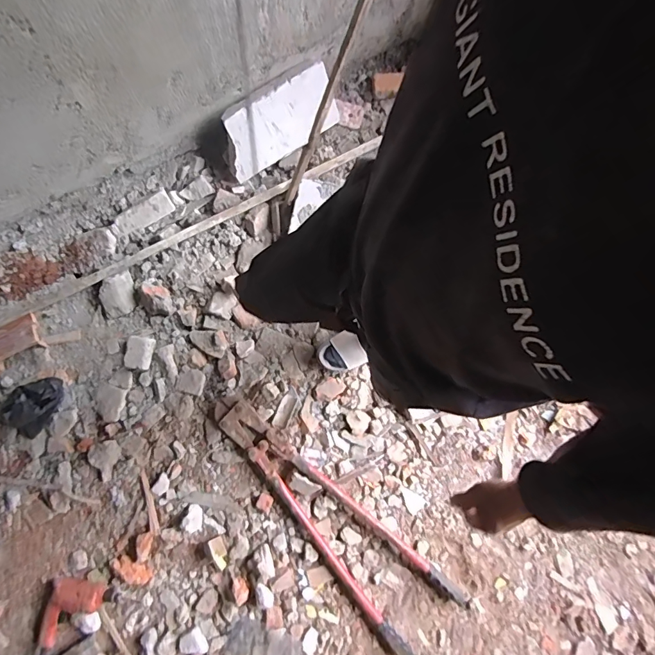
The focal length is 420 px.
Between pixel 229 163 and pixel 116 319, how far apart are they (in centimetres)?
61.6

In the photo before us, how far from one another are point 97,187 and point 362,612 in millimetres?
1494

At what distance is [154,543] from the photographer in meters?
1.228

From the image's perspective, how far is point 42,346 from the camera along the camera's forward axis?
1.250 m

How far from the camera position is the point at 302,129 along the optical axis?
1319 millimetres

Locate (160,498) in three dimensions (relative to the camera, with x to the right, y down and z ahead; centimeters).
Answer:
(-49.4, 49.8, 123.5)

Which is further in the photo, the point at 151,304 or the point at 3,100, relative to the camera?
the point at 151,304

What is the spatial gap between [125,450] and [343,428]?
65.0 centimetres

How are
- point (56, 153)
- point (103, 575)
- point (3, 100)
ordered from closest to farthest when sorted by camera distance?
point (3, 100)
point (56, 153)
point (103, 575)

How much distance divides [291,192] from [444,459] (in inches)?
36.89

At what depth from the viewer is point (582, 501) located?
32.0cm

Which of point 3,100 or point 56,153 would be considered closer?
point 3,100

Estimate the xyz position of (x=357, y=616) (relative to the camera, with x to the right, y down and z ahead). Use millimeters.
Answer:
(79, 816, 1254)

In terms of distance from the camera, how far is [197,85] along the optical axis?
1119 mm

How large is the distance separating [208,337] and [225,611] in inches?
30.79

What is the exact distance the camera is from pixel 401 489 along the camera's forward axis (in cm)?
130.8

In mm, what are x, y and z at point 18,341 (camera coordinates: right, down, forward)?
(-896, 39, 1169)

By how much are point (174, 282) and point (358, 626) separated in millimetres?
1154

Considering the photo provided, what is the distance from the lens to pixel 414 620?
4.143 feet

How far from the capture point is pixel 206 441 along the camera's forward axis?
4.122ft

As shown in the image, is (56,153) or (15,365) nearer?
(56,153)

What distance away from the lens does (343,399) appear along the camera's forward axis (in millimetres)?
1303

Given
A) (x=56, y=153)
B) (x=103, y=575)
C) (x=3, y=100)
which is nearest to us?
(x=3, y=100)
